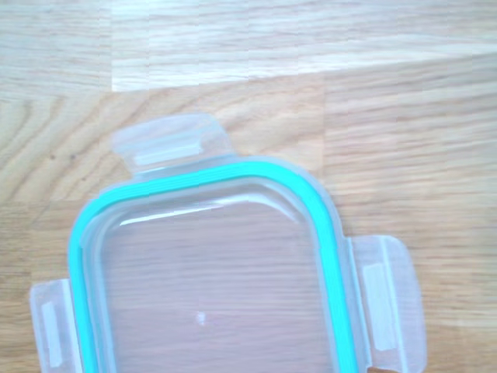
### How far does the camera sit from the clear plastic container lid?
20.4 cm.

